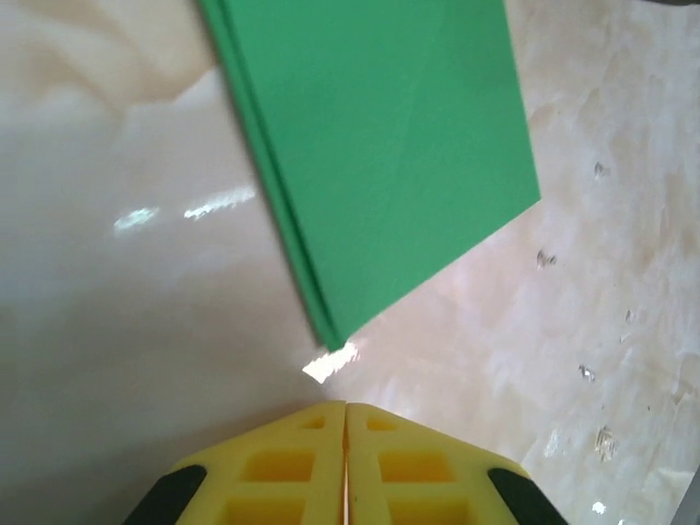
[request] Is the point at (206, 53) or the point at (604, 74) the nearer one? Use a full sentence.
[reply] Of the point at (206, 53) and the point at (604, 74), nearest the camera position is the point at (206, 53).
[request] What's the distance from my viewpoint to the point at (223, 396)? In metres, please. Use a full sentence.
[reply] The distance from the camera to the point at (223, 396) is 0.080 m.
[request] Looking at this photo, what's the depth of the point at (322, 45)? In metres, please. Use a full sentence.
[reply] The distance between the lens and the point at (322, 45) is 0.088 m.
